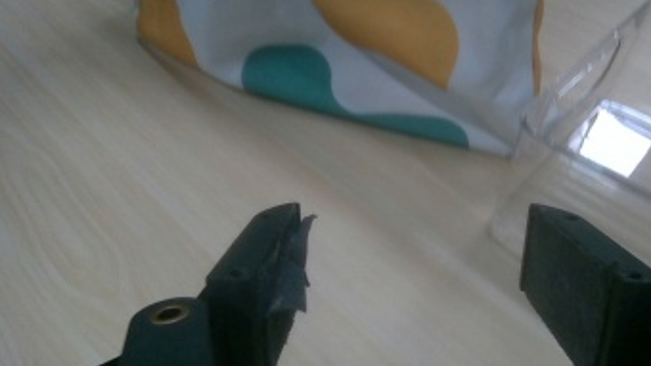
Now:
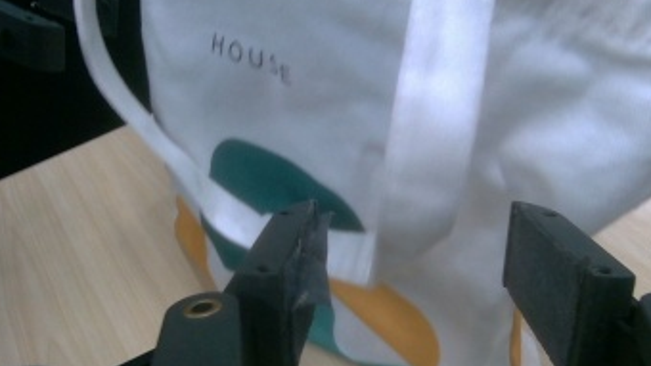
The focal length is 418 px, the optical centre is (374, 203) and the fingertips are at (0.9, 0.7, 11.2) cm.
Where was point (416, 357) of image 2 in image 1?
[429, 59]
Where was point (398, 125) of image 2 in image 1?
out of view
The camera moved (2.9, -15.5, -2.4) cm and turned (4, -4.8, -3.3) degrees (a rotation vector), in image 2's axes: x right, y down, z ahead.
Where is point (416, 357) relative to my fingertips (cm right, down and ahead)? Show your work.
Same point in image 1: (429, 59)
Lens distortion: small
With the camera's turn undone = (429, 59) rotated by (-4, 4.8, 3.3) degrees = (471, 93)
Parallax in y = 93 - 357 = -264 px
Pixels from centre = 93 - 203 = -110 px
Depth = (focal length * move down - pixels from centre * move ahead) / parallax = (418 * (-15.5) - (-110) * (-2.4)) / (-264) = (-6479 - 264) / (-264) = -6743 / (-264) = 25.5 cm
Right of the camera = (x - centre x) * depth / focal length = (416 - 374) * 25.5 / 418 = 2.6 cm
Down from the camera = (y - centre y) * depth / focal length = (357 - 203) * 25.5 / 418 = 9.4 cm
From the fingertips = (right, down, depth) - fingertips = (2.6, 9.4, 25.5) - (0.9, 0.7, 11.2) = (1.7, 8.7, 14.3) cm
Between the fingers? no
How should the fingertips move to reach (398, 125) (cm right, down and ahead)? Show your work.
Same point in image 1: out of view, so can't triangulate
Estimated depth ≈ 10.5 cm
Right of the camera = (x - centre x) * depth / focal length = (398 - 374) * 10.5 / 418 = 0.6 cm
Down from the camera = (y - centre y) * depth / focal length = (125 - 203) * 10.5 / 418 = -2.0 cm
From the fingertips = (right, down, depth) - fingertips = (0.6, -2.0, 10.5) - (0.9, 0.7, 11.2) = (-0.3, -2.7, -0.7) cm
Between the fingers? no
